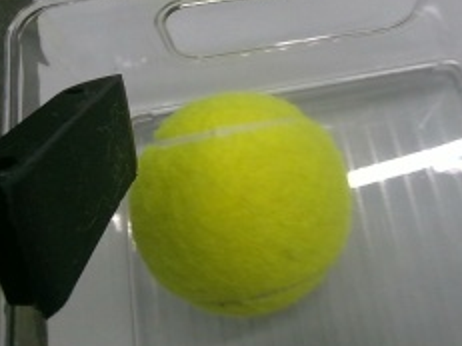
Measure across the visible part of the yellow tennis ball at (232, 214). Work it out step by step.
Real size ≈ 6.0 cm
Edges: (179, 294), (301, 111)
Size in the image = sqrt((301 - 179)^2 + (294 - 111)^2) = 220 px
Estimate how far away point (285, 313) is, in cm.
15.8
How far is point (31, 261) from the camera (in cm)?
6.4
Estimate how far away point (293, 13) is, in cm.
20.3
